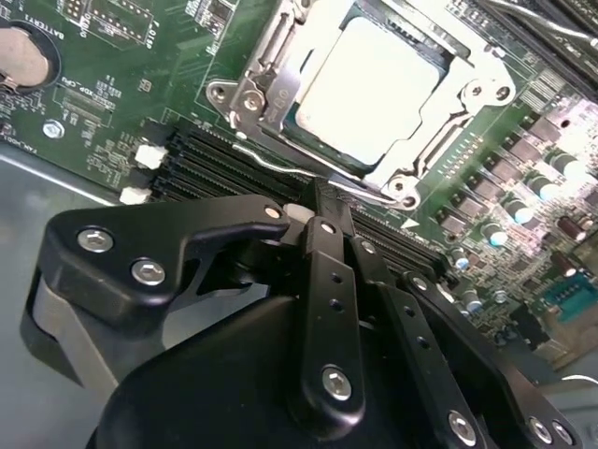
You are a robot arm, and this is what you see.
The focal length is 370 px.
Which is at less depth: the surface at 268,375 or the surface at 387,195? Reply in plain English.
The surface at 268,375 is closer.
Depth to the surface at 358,38, please. A rough figure will do. Reply in plain English.
Around 12 cm.
How much more depth does the surface at 592,279 have than the surface at 432,306? A rough figure will do. Reply in plain English.
Close to 8 cm.
Give me the depth of the surface at 129,368. A rough figure will do. Reply in plain English.
6 cm, roughly.
